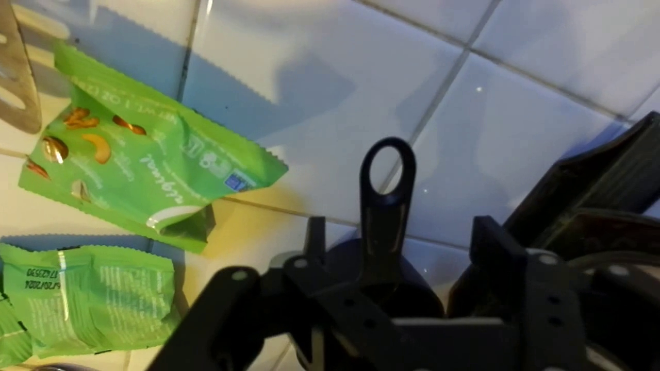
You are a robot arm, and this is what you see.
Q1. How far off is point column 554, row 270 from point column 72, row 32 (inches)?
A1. Around 7 inches

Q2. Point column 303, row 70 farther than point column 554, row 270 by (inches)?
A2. Around 2 inches

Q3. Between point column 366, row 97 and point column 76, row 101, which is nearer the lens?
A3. Point column 76, row 101

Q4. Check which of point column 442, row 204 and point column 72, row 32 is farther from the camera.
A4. Point column 442, row 204

